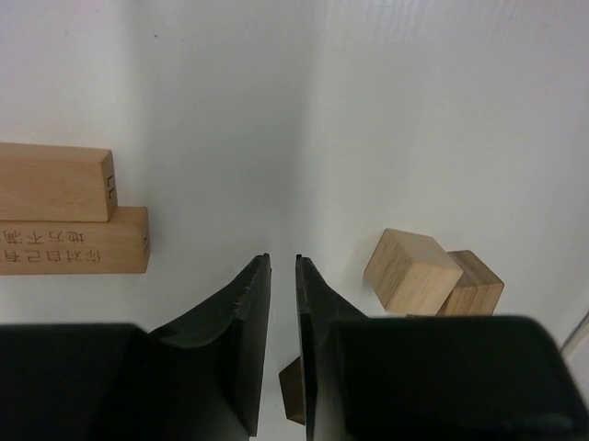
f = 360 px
Check whether the tan cube at (411, 275) measures more than 2 cm from side to side. Answer yes or no.
Answer: yes
Compute the depth of the tan cube at (411, 275) in camera coordinates. Answer in centimetres. Leave out the unit.
Answer: 16.1
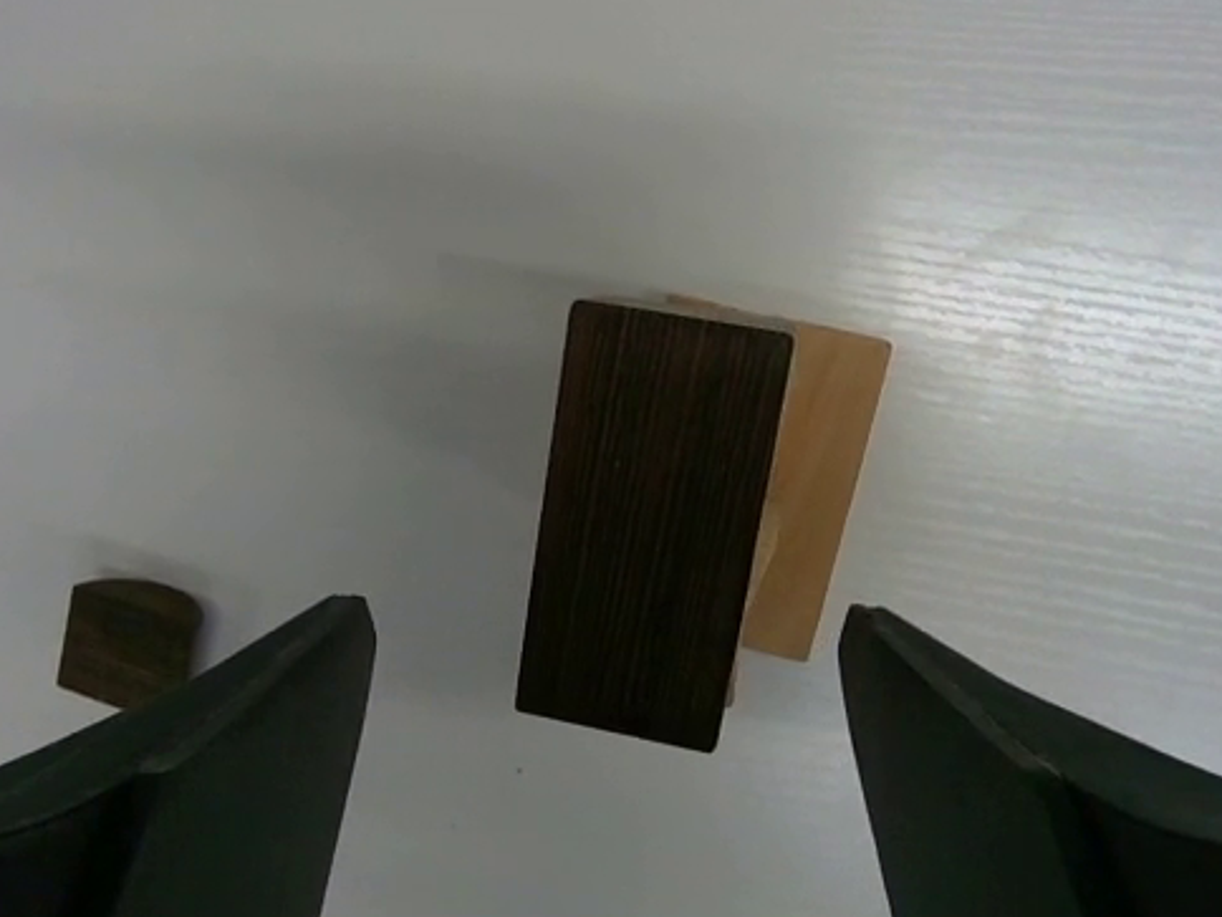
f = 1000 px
Check whether the dark brown block at (667, 392) measures more than 1 cm from side to side. Answer yes or no.
Answer: yes
Compute the depth of the dark brown block at (667, 392) in camera coordinates. Answer in centimetres. Leave out the unit.
Answer: 13.2
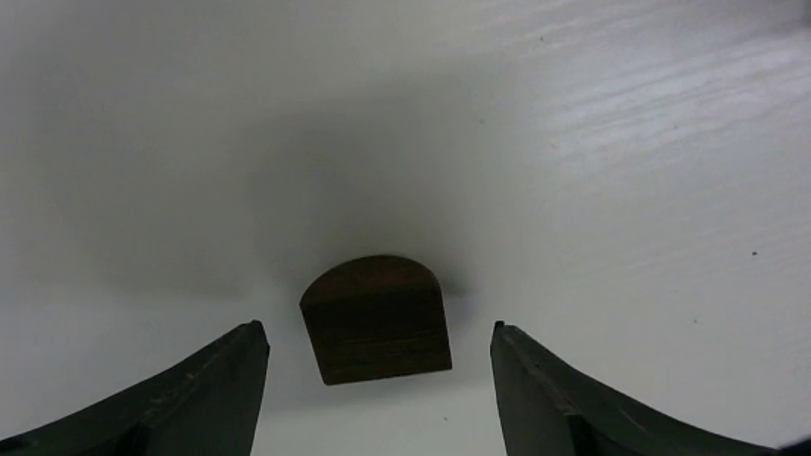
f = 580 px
Check whether the dark block at (374, 311) measures more than 2.1 cm from side to side. Answer yes or no.
Answer: yes
Compute the depth of the dark block at (374, 311) in camera coordinates. Answer in centimetres. Leave out the unit.
Answer: 14.5
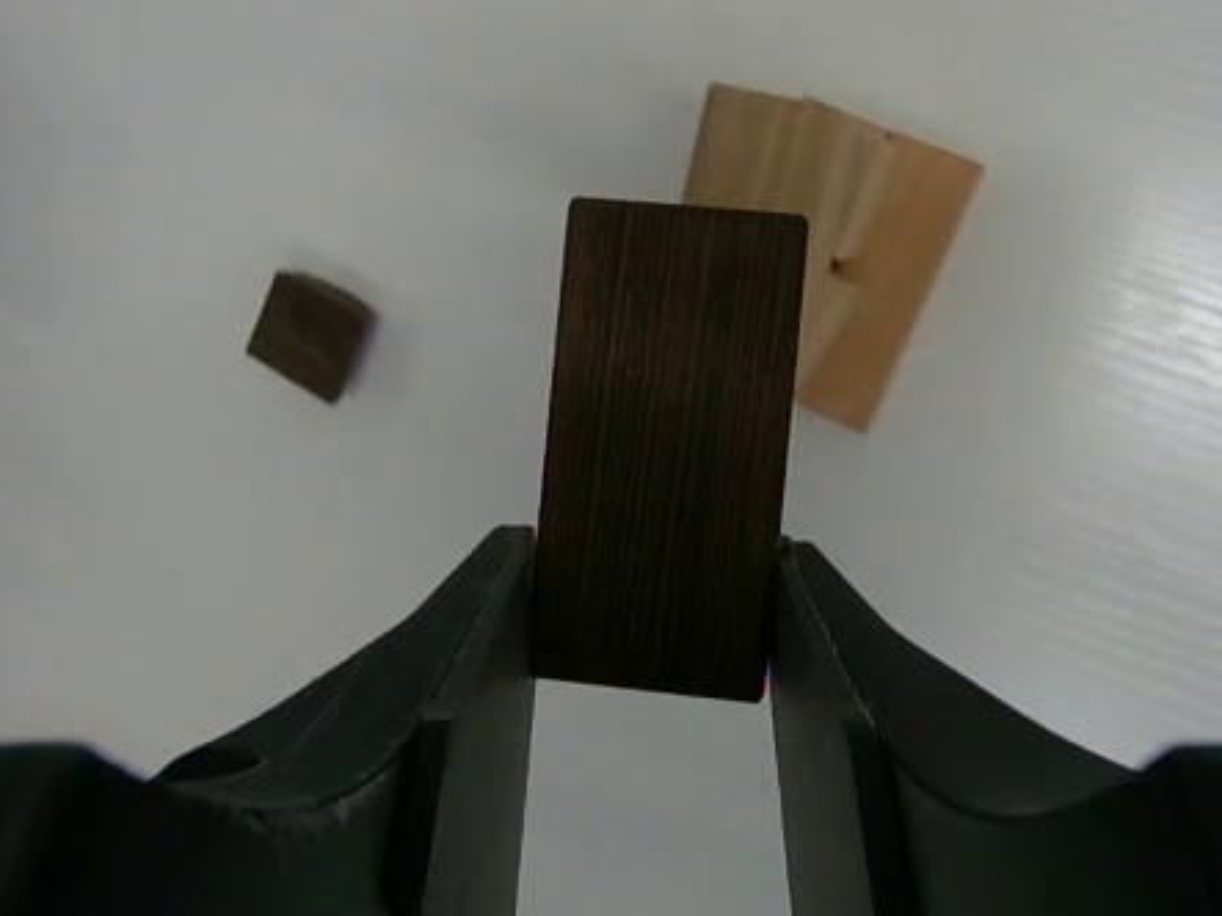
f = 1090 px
Compute the depth of the dark brown block at (682, 293) in camera coordinates. Answer in centimetres. Leave out the unit.
Answer: 13.1
